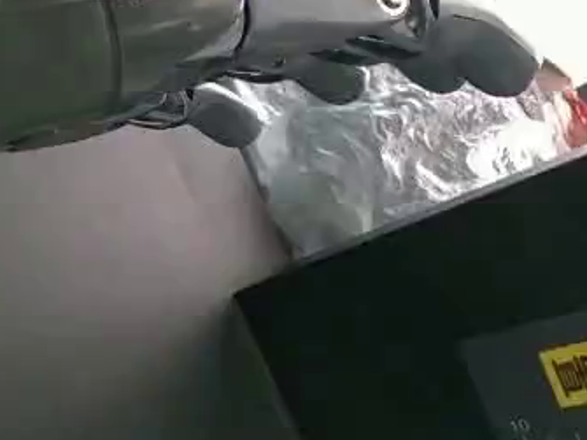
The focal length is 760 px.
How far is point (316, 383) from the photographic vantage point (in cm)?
29.1

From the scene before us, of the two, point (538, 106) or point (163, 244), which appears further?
point (538, 106)

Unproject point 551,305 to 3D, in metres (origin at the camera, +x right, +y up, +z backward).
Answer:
(0.080, -0.027, -0.232)

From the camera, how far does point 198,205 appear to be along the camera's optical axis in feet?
1.022

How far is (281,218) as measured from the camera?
34.3 cm

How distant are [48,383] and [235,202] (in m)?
0.120

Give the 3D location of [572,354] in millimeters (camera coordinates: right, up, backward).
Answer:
(87, -42, -231)

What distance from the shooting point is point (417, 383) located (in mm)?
266

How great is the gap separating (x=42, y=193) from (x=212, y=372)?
0.087 meters

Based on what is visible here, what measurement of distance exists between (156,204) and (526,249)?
0.460 ft

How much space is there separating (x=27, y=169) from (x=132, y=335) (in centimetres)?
6.6

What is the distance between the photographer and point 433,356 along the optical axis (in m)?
0.260

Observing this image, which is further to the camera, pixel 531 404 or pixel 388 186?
pixel 388 186

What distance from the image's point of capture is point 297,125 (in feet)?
1.188

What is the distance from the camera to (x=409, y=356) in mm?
265

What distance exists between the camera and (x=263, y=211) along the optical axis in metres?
0.339

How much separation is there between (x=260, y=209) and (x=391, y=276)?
0.304 ft

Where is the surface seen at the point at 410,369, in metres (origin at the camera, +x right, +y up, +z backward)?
(0.042, -0.053, -0.266)

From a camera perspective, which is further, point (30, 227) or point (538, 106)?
point (538, 106)

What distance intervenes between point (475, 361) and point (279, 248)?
0.114 meters

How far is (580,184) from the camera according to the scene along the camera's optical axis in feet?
0.720
